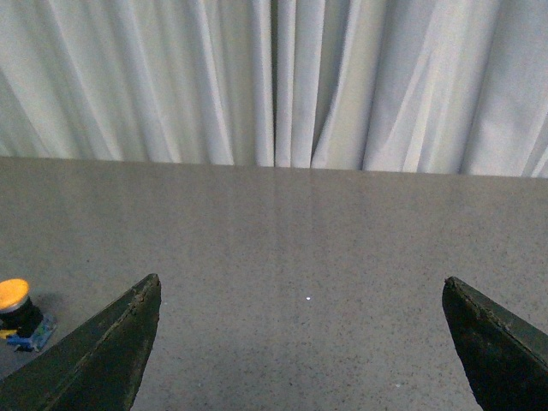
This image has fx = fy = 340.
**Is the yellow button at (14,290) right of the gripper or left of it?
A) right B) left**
B

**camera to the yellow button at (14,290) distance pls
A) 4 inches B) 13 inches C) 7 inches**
B

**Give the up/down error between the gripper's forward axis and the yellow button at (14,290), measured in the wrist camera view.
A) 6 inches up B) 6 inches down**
B

